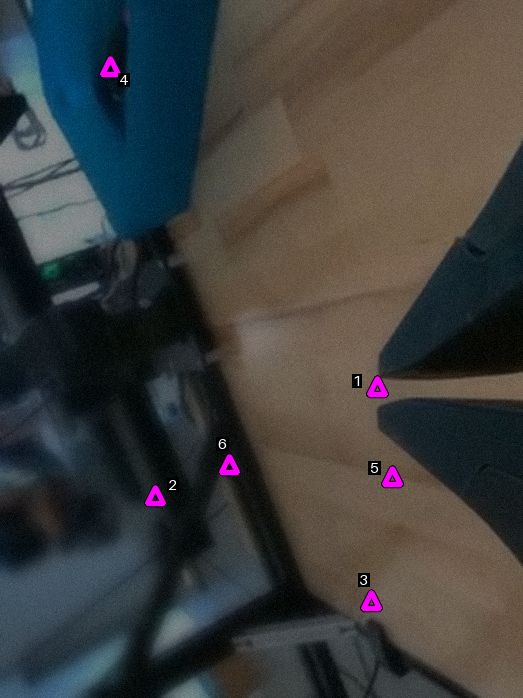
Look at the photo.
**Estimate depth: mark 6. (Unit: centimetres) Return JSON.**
{"answer_cm": 78}

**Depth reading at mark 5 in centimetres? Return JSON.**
{"answer_cm": 49}

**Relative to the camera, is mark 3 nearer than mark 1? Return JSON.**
{"answer": false}

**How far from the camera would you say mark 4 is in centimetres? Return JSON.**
{"answer_cm": 68}

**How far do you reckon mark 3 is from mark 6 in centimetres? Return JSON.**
{"answer_cm": 25}

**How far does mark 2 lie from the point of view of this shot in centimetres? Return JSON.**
{"answer_cm": 105}

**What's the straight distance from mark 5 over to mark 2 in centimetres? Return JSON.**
{"answer_cm": 63}

